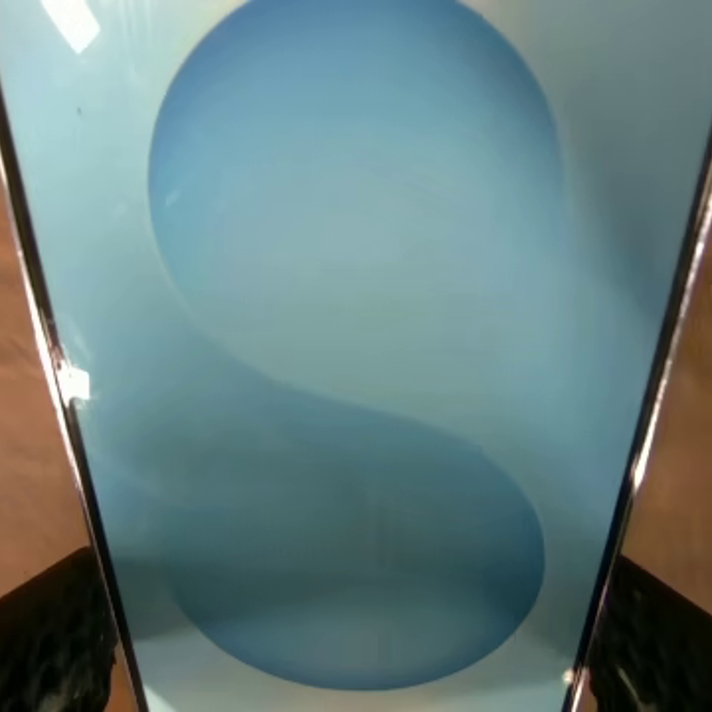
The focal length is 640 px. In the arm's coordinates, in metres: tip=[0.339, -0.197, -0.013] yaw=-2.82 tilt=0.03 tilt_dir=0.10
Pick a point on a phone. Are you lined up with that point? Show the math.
Phone: pixel (362, 198)
Where the gripper would land: (351, 584)
Error right in the image ~ 0.002 m
Error up in the image ~ 0.059 m
Image right, in the arm's axes = (cos(yaw), sin(yaw)) = (cos(-2.82), sin(-2.82)) = (-0.949, -0.316)
Image up, in the arm's axes = (-sin(yaw), cos(yaw)) = (0.316, -0.949)
Move = error right * image right + error up * image up = 0.002 * (-0.949, -0.316) + 0.059 * (0.316, -0.949) = (0.017, -0.057) m
Target = tip + move = (0.339, -0.197) + (0.017, -0.057) = (0.356, -0.254) m
Length of the move = sqrt(0.017**2 + (-0.057)**2) = 0.059 m
Lined up (within 0.02 m)? 0.059 >= 0.02, so no
